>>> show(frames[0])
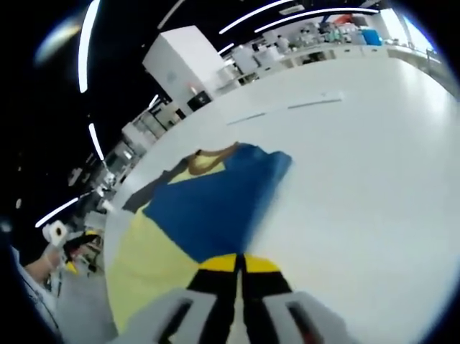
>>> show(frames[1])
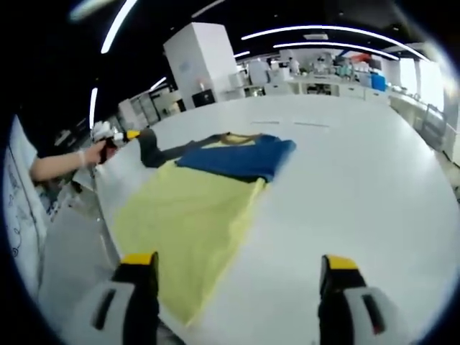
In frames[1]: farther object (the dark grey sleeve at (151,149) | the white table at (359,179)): The dark grey sleeve.
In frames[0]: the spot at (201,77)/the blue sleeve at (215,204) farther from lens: The spot at (201,77).
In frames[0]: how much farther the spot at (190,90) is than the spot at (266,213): 222 centimetres.
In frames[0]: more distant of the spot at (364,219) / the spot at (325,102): The spot at (325,102).
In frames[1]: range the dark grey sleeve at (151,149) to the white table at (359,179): 62 centimetres.
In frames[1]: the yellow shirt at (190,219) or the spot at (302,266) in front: The spot at (302,266).
